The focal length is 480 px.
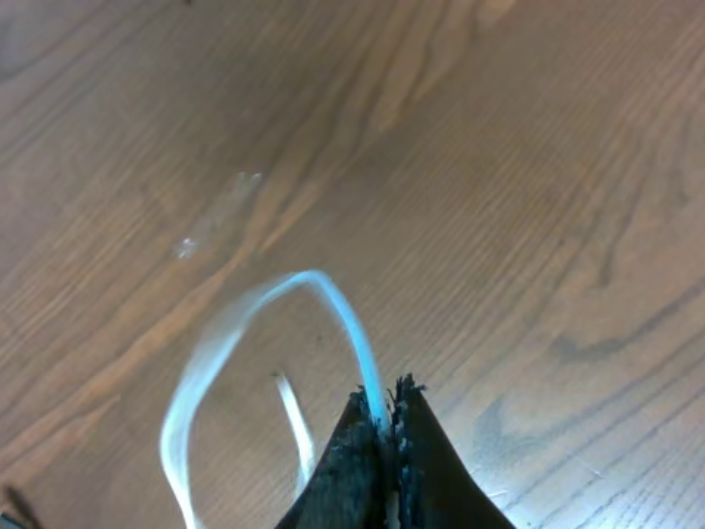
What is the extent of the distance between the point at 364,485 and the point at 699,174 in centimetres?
34.2

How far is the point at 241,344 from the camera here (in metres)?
0.335

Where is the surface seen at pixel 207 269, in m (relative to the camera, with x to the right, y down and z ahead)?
(-0.103, 0.004, 0.345)

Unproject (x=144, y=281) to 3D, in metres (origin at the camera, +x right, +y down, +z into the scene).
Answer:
(-0.150, 0.012, 0.351)

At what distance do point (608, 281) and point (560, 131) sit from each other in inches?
4.20

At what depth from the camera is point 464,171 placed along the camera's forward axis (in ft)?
1.070

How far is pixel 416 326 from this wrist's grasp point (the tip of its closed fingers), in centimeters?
22.8

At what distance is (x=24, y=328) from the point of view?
0.361 meters

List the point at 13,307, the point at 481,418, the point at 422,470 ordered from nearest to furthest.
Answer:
1. the point at 422,470
2. the point at 481,418
3. the point at 13,307

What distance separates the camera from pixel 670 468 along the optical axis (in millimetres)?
286

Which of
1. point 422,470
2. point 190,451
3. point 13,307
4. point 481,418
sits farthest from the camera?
point 13,307

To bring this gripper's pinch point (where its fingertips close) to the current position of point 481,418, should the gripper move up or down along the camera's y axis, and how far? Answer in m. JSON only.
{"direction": "down", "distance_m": 0.066}

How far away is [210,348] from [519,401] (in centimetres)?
21.2

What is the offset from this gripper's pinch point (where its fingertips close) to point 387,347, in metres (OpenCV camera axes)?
(0.019, 0.021, 0.226)

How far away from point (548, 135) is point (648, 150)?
0.066 meters

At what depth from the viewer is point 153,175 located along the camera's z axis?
36.0 centimetres

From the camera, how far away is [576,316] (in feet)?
1.000

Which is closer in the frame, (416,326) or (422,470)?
(422,470)

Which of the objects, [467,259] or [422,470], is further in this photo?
[467,259]

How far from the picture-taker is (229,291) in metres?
0.341

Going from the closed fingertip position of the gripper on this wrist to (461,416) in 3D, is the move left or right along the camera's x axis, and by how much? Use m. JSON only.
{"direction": "right", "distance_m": 0.068}

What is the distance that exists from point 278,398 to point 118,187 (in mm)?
198

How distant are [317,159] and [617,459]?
0.919 ft

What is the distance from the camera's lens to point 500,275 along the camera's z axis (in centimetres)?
31.5

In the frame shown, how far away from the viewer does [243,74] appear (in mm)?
359

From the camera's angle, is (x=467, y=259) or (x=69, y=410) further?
(x=69, y=410)

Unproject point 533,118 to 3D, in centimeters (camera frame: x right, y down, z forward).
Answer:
(12.6, -10.1, 32.3)
